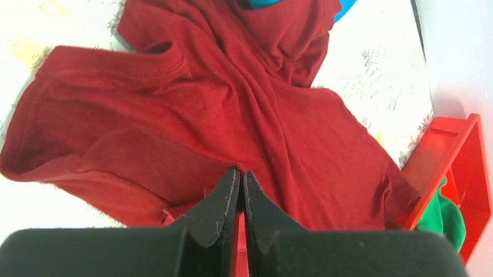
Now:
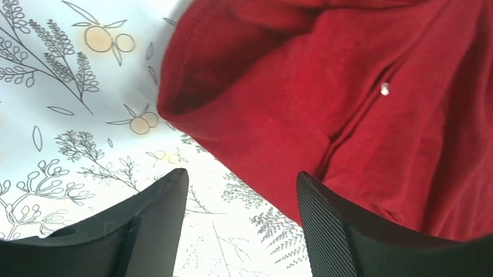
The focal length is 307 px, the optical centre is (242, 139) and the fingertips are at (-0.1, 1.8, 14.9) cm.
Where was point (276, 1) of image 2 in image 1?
[80, 87]
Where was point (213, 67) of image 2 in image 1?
[48, 129]
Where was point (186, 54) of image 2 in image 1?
[26, 125]
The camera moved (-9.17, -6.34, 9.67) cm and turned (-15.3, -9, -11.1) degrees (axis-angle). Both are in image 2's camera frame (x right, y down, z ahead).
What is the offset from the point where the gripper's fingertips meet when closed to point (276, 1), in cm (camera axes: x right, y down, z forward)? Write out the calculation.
Same point in image 1: (80, 87)
Lens distortion: small
Corrected for the turn = (80, 87) rotated by (15.3, 9, 11.1) degrees = (146, -24)
Disparity in x = 146 - 276 = -130 px
Pixels from centre = 146 - 242 = -96 px
Depth = (focal length · move right - pixels from centre · move ahead) / disparity = (307 · (-9.17) - (-96) · 9.67) / (-130) = (-2815.19 - (-928.32)) / (-130) = -1886.87 / (-130) = 14.5 cm
Right of the camera = (x - centre x) · depth / focal length = (276 - 242) · 14.5 / 307 = 1.6 cm
Down from the camera = (y - centre y) · depth / focal length = (1 - 139) · 14.5 / 307 = -6.5 cm
From the fingertips = (right, down, depth) - fingertips = (1.6, -6.5, 14.5) - (-0.1, 1.8, 14.9) = (1.7, -8.3, -0.4) cm
Is that point where the fingertips would close? no
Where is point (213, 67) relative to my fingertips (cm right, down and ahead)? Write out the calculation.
Same point in image 1: (48, 129)
Lens distortion: small
Corrected for the turn = (48, 129) rotated by (15.3, 9, 11.1) degrees = (114, 16)
Disparity in x = 114 - 213 = -99 px
Pixels from centre = 114 - 242 = -128 px
Depth = (focal length · move right - pixels from centre · move ahead) / disparity = (307 · (-9.17) - (-128) · 9.67) / (-99) = (-2815.19 - (-1237.76)) / (-99) = -1577.43 / (-99) = 15.9 cm
Right of the camera = (x - centre x) · depth / focal length = (213 - 242) · 15.9 / 307 = -1.5 cm
Down from the camera = (y - centre y) · depth / focal length = (67 - 139) · 15.9 / 307 = -3.7 cm
From the fingertips = (right, down, depth) - fingertips = (-1.5, -3.7, 15.9) - (-0.1, 1.8, 14.9) = (-1.4, -5.5, 1.0) cm
Is that point where the fingertips would close? no
